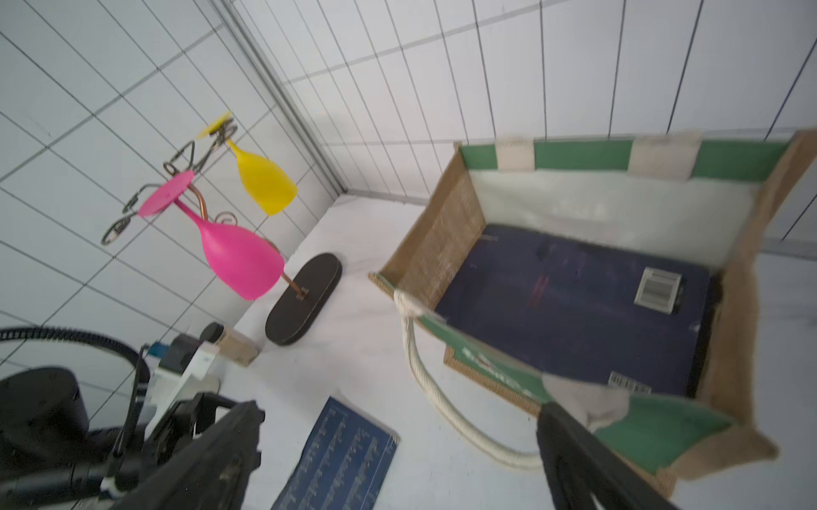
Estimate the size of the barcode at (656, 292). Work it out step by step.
True span ≈ 3.8 cm
Edge pixels: (652, 309), (663, 271)
Span in pixels = sqrt((663 - 652)^2 + (309 - 271)^2) = 40 px
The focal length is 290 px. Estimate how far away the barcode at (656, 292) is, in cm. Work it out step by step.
Distance from the camera = focal length * true span / span in pixels = 290 * 3.8 / 40 = 27.6 cm
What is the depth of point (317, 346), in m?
0.553
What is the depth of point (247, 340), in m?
0.608
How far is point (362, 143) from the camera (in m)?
0.700
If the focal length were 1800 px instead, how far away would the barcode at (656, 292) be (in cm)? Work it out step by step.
Distance from the camera = focal length * true span / span in pixels = 1800 * 3.8 / 40 = 171.0 cm
